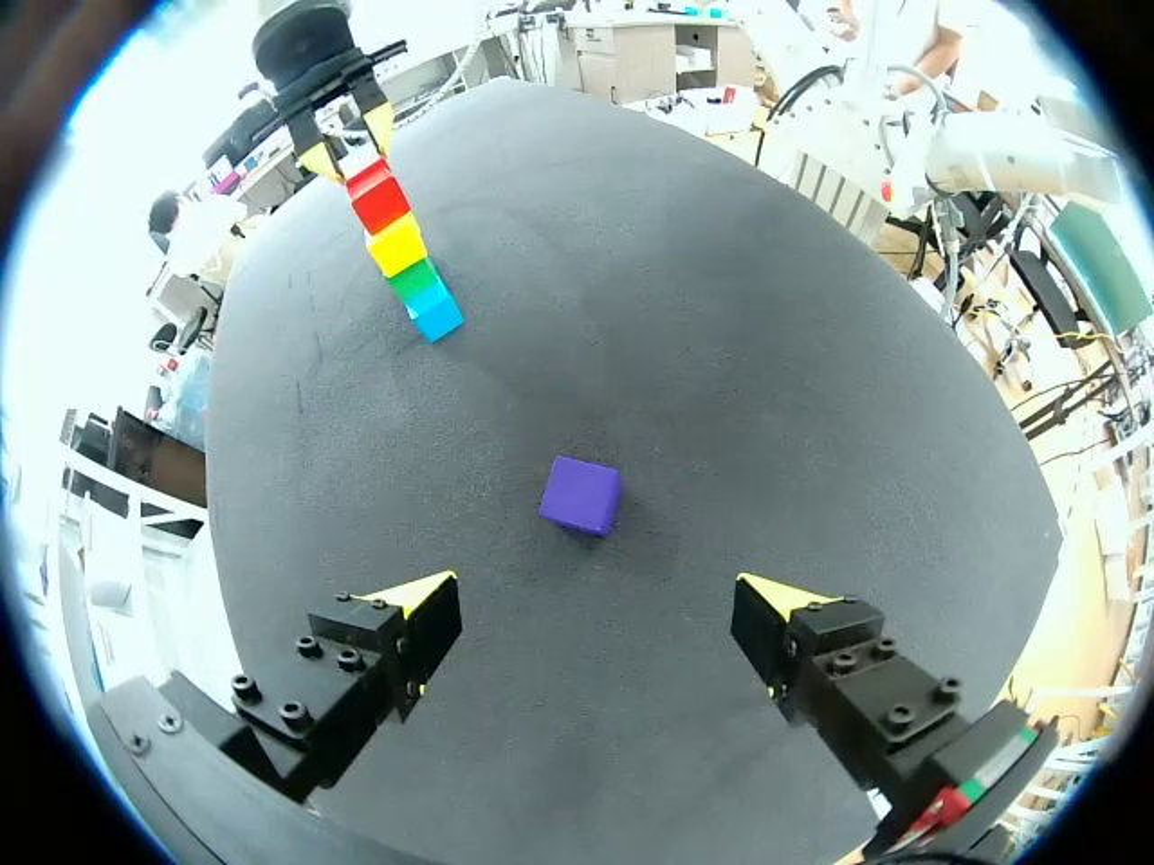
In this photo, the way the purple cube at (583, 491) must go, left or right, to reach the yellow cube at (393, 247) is left.
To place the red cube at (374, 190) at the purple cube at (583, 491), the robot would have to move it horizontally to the right in the image.
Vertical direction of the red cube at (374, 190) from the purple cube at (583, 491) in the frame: up
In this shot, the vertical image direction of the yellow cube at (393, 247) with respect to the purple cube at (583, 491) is up.
